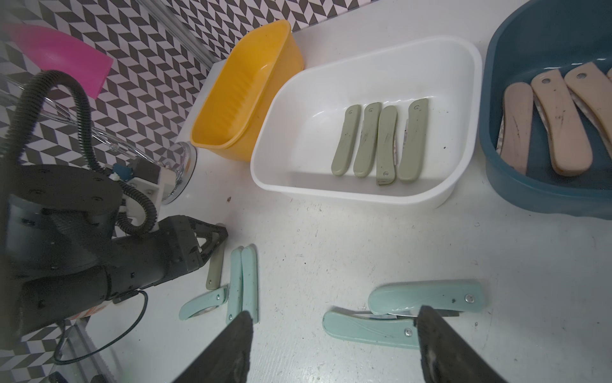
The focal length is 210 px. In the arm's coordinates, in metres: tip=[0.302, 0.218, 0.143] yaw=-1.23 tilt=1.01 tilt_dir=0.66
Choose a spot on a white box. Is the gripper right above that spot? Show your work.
White box: at (380, 66)
Going straight down, the gripper lands at: (384, 318)
Offset right in the picture ≈ 0.039 m
Offset up in the picture ≈ 0.245 m
Picture right, in the arm's axes = (cos(yaw), sin(yaw)) = (cos(-1.23), sin(-1.23)) = (0.334, -0.942)
Picture up, in the arm's axes = (-sin(yaw), cos(yaw)) = (0.942, 0.334)
Move = offset right × picture right + offset up × picture up = 0.039 × (0.334, -0.942) + 0.245 × (0.942, 0.334) = (0.244, 0.045) m
Target = tip + move = (0.302, 0.218) + (0.244, 0.045) = (0.546, 0.263) m
Length of the move = √(0.244² + 0.045²) = 0.248 m
Lined up (within 0.02 m)? 0.248 ≥ 0.02, so no
